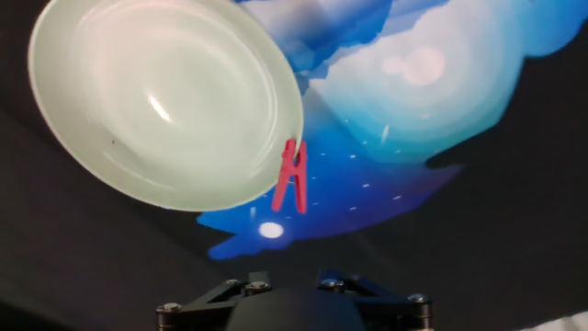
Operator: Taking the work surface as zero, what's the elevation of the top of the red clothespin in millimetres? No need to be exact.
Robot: 45 millimetres.
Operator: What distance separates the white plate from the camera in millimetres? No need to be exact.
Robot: 331 millimetres.
